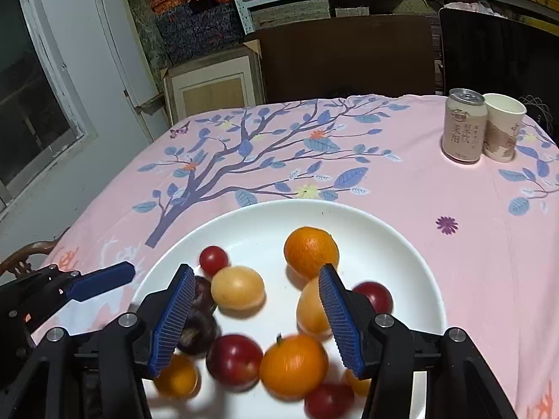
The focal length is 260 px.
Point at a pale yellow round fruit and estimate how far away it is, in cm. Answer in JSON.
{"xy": [238, 288], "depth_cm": 19.7}
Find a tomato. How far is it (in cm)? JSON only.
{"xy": [212, 259], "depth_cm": 23.2}
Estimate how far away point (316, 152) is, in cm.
38.1
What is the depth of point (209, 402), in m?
0.156
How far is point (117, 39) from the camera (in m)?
1.125
